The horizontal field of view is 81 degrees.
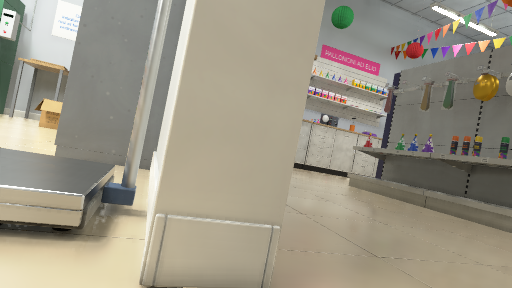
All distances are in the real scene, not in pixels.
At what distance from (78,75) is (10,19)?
11.706 feet

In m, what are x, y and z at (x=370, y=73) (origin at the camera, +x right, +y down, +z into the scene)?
(2.501, -1.540, 6.512)

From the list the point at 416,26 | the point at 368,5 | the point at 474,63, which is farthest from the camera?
the point at 416,26

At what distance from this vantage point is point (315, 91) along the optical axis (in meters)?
5.92

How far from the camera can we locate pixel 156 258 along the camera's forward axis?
0.41 m

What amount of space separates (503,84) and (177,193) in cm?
300.6

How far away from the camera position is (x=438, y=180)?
9.277 feet

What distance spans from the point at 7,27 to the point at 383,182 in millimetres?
4858

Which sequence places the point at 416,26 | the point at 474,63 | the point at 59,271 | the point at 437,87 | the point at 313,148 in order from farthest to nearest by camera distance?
1. the point at 416,26
2. the point at 313,148
3. the point at 437,87
4. the point at 474,63
5. the point at 59,271

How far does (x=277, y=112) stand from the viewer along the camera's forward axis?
1.496 ft

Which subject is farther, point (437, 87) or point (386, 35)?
point (386, 35)

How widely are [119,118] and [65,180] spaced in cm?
95.6

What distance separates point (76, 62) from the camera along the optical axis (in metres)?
1.40

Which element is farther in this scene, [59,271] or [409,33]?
[409,33]

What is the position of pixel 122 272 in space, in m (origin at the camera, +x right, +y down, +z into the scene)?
(-0.193, 0.185, 0.430)

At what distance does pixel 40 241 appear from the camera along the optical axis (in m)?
0.48

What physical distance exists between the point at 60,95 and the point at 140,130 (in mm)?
4847

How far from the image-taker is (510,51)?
2.44 m

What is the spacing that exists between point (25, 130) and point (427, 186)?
11.919 ft

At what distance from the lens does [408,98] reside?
131.98 inches

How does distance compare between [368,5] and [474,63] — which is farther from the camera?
[368,5]

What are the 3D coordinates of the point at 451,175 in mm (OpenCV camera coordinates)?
(1782, 287, 2717)

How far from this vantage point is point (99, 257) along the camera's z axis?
0.46 m
